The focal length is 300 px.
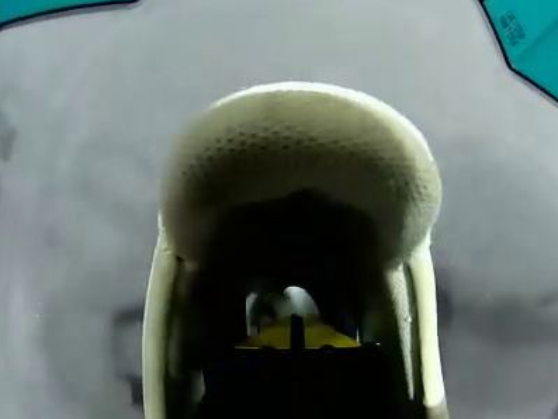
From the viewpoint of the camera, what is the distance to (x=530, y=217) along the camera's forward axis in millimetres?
173

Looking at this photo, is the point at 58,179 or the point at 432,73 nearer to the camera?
the point at 58,179

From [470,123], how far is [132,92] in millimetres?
240

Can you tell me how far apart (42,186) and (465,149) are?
0.28 meters

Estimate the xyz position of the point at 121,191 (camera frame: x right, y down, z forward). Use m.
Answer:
(-0.087, -0.010, 0.149)

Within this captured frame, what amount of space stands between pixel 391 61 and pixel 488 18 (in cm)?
21.3

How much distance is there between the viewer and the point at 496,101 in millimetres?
199

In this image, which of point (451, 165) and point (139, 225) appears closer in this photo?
point (139, 225)

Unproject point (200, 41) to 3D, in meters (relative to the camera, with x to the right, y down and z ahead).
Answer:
(-0.056, -0.116, 0.179)

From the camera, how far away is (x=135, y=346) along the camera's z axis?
12.9 cm

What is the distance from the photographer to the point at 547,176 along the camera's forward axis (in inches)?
7.35

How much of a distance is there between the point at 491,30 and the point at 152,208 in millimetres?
384

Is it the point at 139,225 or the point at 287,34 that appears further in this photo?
the point at 287,34

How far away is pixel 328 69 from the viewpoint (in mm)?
183

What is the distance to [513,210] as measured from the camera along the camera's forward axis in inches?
6.76

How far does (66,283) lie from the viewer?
13.2 cm

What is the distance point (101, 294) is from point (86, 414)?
3.01 inches

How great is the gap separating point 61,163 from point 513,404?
355 millimetres

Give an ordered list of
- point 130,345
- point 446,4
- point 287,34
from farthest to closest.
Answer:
point 446,4
point 287,34
point 130,345

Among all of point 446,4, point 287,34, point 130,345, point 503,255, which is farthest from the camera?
point 446,4

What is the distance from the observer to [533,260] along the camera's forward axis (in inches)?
6.43

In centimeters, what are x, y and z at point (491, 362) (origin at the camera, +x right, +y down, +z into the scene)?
(13.9, 10.3, 14.2)

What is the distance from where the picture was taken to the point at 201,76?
0.17m
